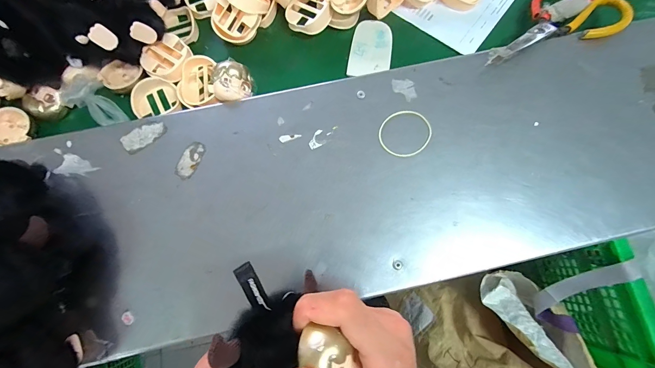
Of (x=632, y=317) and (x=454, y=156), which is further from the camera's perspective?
(x=632, y=317)

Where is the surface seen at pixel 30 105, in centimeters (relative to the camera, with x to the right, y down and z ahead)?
(-34.9, -9.2, 36.0)

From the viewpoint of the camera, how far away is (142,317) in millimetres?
295

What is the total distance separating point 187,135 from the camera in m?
0.339

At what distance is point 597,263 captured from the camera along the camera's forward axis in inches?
20.92

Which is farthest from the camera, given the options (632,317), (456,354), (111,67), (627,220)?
(456,354)

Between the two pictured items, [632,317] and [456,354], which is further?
[456,354]

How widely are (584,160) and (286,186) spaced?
12.70 inches

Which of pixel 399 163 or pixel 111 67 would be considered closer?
pixel 399 163

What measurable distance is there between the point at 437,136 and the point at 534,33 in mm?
178

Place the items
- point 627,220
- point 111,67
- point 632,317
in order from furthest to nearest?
1. point 632,317
2. point 111,67
3. point 627,220

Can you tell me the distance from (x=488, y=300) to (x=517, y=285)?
0.084m

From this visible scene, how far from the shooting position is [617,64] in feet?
1.149

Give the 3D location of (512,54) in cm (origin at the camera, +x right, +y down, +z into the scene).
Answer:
(21.2, -14.9, 35.1)

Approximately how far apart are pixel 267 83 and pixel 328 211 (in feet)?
0.581

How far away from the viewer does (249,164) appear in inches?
13.02

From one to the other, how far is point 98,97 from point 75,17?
8.7 cm

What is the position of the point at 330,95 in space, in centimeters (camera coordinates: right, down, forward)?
(0.3, -10.2, 35.4)

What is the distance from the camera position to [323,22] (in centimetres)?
37.8

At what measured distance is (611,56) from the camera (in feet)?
1.165

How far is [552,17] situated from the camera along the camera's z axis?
0.380 meters

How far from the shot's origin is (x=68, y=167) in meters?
0.332

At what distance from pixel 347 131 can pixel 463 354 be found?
1.679 feet
